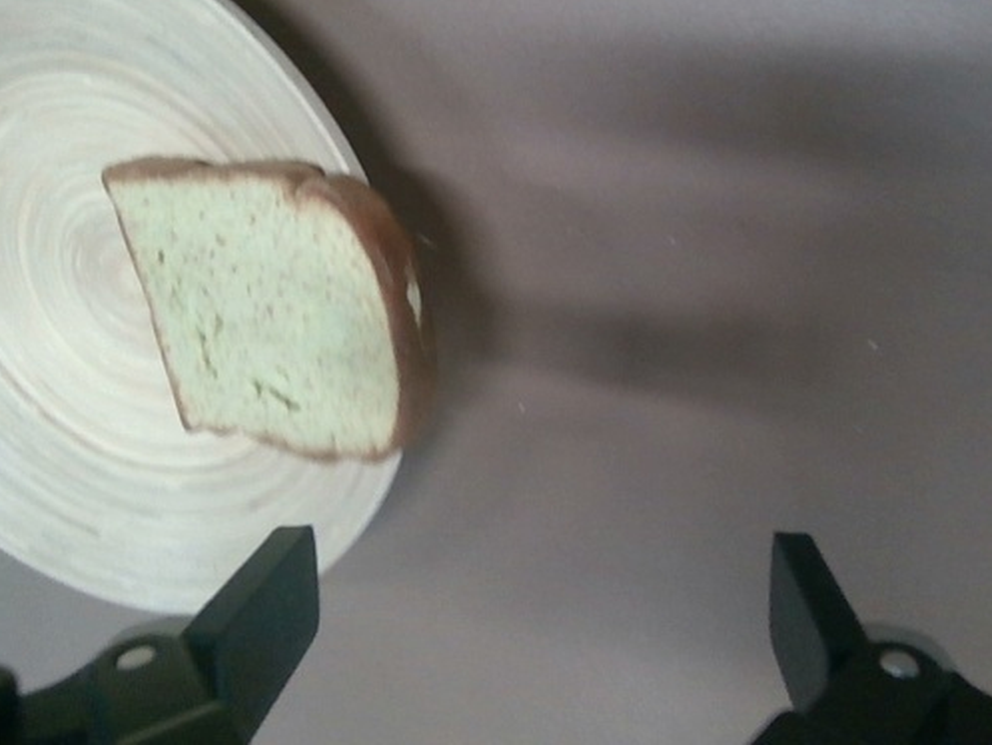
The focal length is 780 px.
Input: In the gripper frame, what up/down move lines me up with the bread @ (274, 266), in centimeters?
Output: up 4.8 cm
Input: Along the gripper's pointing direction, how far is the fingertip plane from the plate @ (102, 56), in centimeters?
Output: 14.2 cm
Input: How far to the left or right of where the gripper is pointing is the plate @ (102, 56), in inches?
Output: left 6.9 in
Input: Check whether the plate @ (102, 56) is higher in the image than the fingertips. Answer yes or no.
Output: yes
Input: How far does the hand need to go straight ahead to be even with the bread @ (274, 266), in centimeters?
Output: 11.5 cm
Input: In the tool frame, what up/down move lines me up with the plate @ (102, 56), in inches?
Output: up 4.9 in
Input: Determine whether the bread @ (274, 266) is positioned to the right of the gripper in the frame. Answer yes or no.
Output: no
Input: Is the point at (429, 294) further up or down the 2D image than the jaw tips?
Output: up
